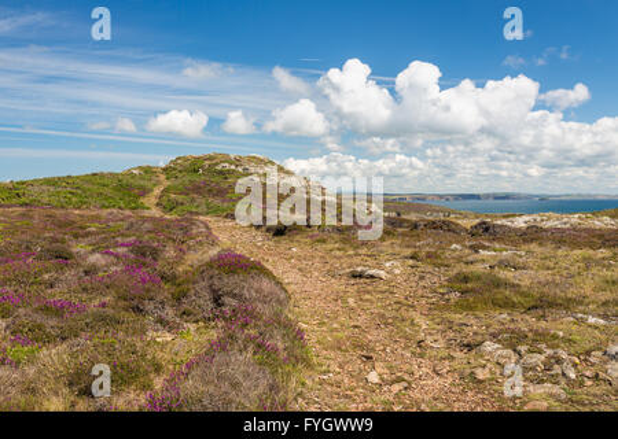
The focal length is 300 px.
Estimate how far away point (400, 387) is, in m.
5.699
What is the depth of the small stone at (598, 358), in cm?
601.4
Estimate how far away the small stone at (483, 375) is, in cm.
595.3
